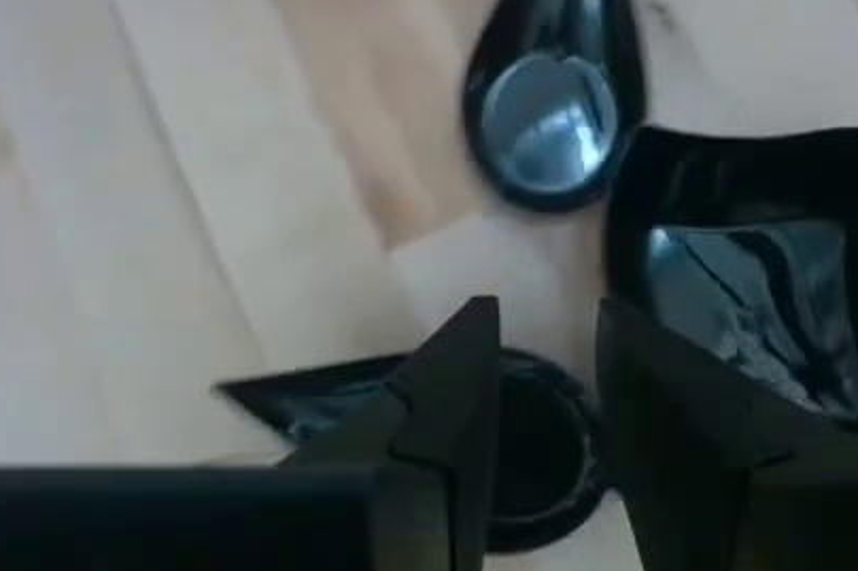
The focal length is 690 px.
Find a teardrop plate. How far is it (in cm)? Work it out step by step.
Pixel: (544, 75)
Edges: (500, 0), (643, 76)
Apparent size = sqrt((643 - 500)^2 + (76 - 0)^2) = 162 px
Actual size ≈ 4.4 cm
Depth = focal length * actual size / apparent size = 690 * 4.4 / 162 = 18.7 cm
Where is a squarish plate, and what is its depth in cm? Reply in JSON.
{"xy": [801, 289], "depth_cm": 16.9}
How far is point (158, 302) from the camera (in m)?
0.192
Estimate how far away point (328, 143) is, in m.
0.199
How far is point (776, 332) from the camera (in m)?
0.170
